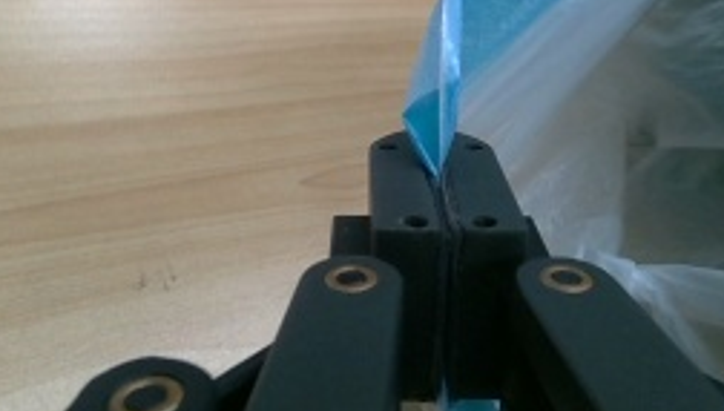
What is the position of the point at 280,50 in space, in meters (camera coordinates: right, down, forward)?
(-0.043, -0.081, 0.327)

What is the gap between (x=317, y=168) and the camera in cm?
29.1

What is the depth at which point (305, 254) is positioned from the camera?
0.26m

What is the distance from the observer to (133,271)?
229 millimetres

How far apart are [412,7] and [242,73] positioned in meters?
0.15

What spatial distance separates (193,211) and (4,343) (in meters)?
0.08

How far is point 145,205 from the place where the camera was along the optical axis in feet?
0.81

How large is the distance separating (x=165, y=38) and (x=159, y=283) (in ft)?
0.42

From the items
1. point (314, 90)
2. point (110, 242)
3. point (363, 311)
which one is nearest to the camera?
point (363, 311)

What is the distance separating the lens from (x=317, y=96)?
1.046 feet

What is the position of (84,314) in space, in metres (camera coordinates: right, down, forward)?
(-0.093, 0.037, 0.213)

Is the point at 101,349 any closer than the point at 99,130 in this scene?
Yes

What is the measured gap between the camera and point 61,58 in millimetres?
269

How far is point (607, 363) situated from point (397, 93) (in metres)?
0.29

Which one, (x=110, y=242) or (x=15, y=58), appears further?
(x=15, y=58)

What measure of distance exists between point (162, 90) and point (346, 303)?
23.7 centimetres

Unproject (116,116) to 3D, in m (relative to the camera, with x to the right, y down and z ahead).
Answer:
(-0.102, -0.037, 0.264)

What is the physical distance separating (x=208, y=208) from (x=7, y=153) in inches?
2.95

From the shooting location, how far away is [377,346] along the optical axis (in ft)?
0.21

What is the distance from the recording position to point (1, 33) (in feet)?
0.87

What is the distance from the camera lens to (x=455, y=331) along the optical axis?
87mm

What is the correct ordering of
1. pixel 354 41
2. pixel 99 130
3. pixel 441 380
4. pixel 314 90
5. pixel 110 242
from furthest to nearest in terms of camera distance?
pixel 354 41, pixel 314 90, pixel 99 130, pixel 110 242, pixel 441 380

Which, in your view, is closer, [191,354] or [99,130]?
[191,354]
